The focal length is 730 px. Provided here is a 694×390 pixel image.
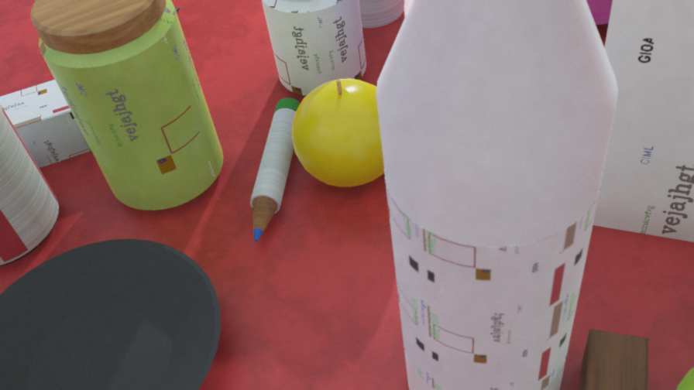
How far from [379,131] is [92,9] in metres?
0.171

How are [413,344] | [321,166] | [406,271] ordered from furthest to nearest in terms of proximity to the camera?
[321,166] > [413,344] > [406,271]

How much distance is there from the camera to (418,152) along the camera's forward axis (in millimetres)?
218

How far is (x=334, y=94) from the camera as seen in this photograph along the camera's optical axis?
17.13 inches

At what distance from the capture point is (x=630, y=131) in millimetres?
367

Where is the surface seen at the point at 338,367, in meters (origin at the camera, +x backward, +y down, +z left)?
(-0.381, 0.090, 0.005)

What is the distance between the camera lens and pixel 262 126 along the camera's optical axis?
52.0 cm

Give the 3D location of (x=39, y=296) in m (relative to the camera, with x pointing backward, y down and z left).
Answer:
(-0.419, 0.059, 0.177)

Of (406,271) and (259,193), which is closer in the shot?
(406,271)

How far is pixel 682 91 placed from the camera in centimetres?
34.1

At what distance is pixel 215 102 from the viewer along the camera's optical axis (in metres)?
0.545

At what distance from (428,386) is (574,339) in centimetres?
9.6

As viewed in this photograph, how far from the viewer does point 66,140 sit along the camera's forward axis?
1.672ft

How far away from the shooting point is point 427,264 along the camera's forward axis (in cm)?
25.7

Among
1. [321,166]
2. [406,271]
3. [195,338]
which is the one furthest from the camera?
[321,166]

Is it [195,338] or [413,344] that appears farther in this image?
[195,338]

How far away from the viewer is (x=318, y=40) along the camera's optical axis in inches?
19.37

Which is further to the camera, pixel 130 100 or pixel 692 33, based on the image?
pixel 130 100

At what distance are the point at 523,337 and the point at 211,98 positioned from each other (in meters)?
0.346

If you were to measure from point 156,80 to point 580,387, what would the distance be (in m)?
0.275

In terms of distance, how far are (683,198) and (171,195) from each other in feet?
0.982

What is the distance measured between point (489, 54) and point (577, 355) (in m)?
0.225

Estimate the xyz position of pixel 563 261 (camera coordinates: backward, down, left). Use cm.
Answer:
(-25.1, 2.3, -7.5)
